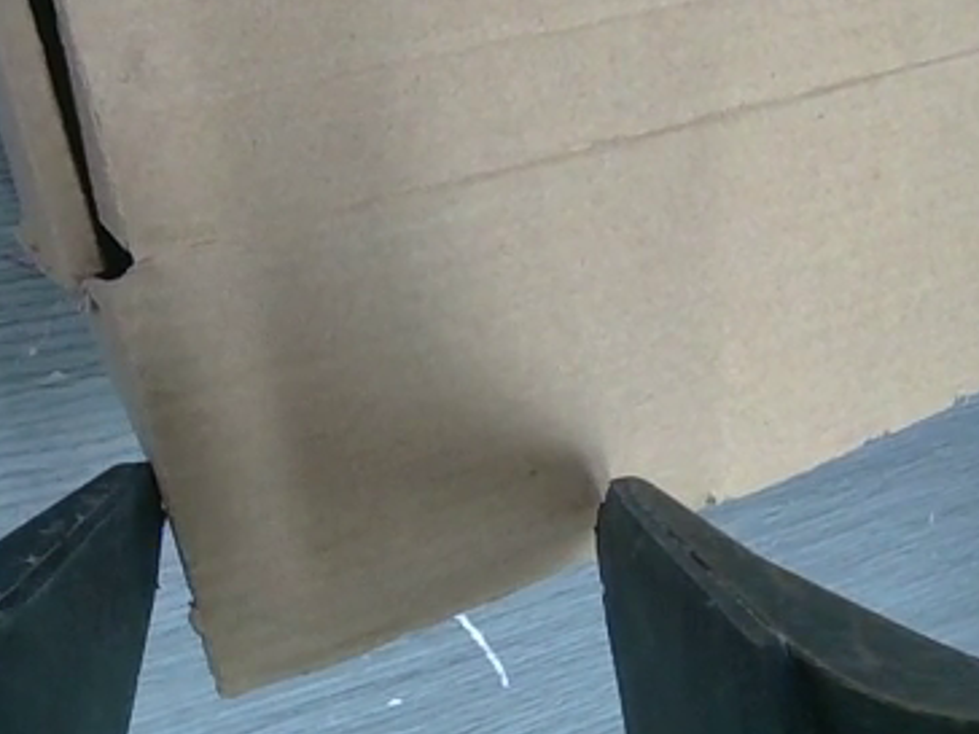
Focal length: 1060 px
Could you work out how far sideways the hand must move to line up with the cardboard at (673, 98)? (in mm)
Just about 43 mm to the right.
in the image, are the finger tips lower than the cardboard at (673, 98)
Yes.
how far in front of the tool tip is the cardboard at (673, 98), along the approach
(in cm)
About 4.3 cm, forward only.
